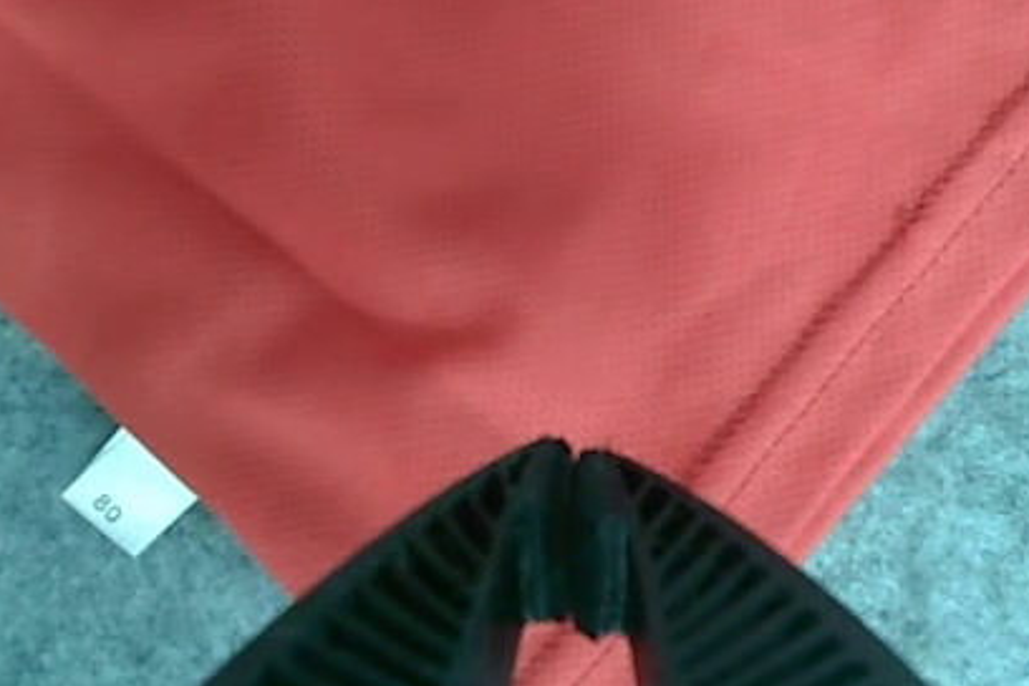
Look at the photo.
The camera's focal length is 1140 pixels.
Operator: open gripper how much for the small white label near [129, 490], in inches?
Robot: 0.6 inches
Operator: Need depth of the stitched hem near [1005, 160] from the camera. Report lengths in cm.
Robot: 16.8 centimetres
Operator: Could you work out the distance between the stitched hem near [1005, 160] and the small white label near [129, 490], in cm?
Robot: 13.8 centimetres
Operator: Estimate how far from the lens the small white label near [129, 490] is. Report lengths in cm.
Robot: 17.1 centimetres
